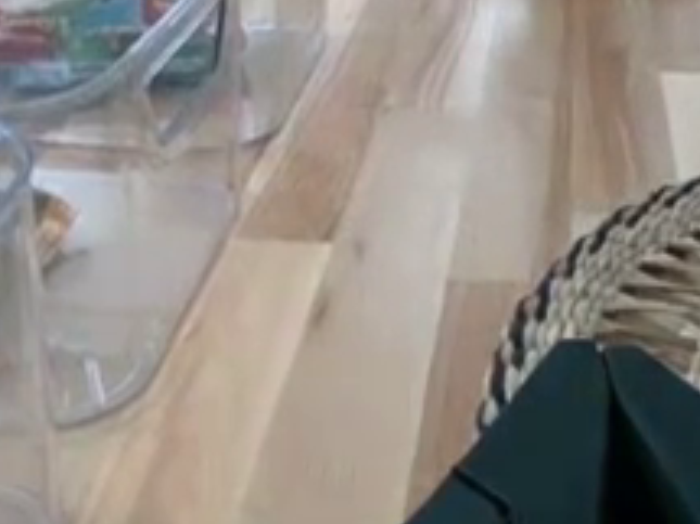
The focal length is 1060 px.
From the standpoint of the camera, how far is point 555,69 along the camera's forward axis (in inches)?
20.66

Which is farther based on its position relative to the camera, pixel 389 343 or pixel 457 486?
pixel 389 343

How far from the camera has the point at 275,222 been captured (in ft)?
1.350

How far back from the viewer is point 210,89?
1.209 feet

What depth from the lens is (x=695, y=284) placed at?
13.82 inches

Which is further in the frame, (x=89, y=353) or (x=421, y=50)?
(x=421, y=50)

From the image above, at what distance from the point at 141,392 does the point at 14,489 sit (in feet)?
0.165

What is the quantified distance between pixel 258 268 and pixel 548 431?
0.309 meters

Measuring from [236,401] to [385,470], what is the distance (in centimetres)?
5.5

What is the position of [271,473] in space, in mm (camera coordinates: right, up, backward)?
(-20, -58, -301)

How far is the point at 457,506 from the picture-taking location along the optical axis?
0.228 feet

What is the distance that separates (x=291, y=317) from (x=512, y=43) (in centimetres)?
26.0

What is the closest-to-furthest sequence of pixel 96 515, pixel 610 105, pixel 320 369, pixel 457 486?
1. pixel 457 486
2. pixel 96 515
3. pixel 320 369
4. pixel 610 105

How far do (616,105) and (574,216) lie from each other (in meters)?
0.105

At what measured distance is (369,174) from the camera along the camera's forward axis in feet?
1.445

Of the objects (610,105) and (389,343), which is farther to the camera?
(610,105)

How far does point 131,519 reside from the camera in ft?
0.954

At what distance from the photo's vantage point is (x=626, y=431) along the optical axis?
0.271ft

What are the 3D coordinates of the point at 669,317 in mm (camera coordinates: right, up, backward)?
(105, -18, -336)

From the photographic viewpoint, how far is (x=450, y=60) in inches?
21.13

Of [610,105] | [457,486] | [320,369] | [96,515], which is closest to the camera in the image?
[457,486]

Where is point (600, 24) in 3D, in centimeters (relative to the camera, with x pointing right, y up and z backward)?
(14.1, 13.4, -57.5)

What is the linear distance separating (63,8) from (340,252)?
6.86 inches
